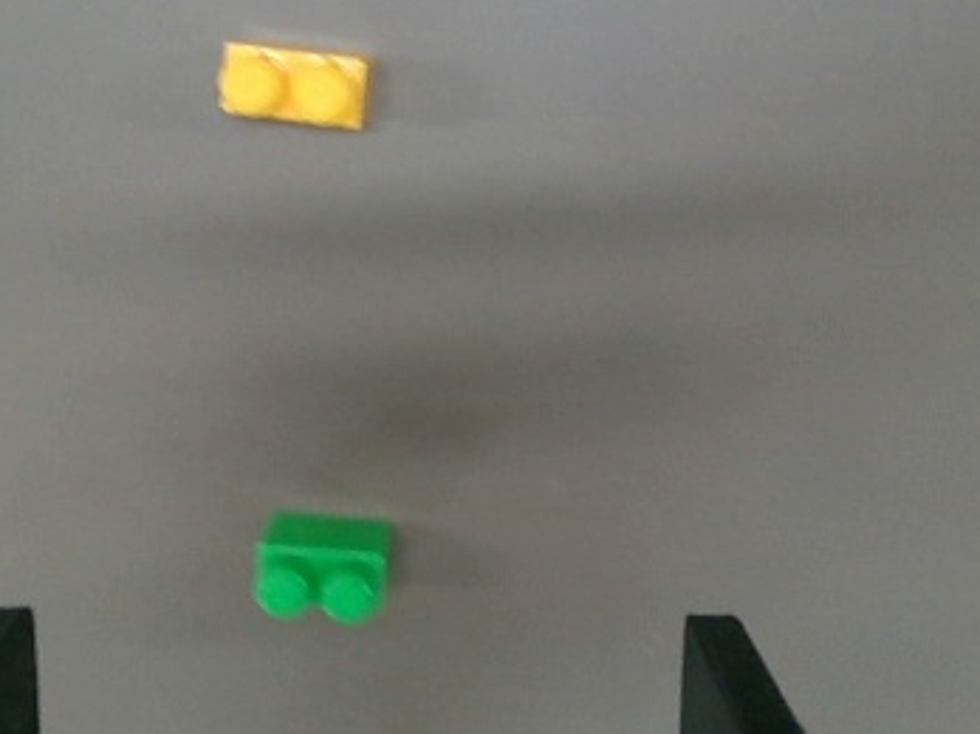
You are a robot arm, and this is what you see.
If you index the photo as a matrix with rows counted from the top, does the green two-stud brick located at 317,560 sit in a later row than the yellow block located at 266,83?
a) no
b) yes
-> b
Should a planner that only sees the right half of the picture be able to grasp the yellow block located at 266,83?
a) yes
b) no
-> b
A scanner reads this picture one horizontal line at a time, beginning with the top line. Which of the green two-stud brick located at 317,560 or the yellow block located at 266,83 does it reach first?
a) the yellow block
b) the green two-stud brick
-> a
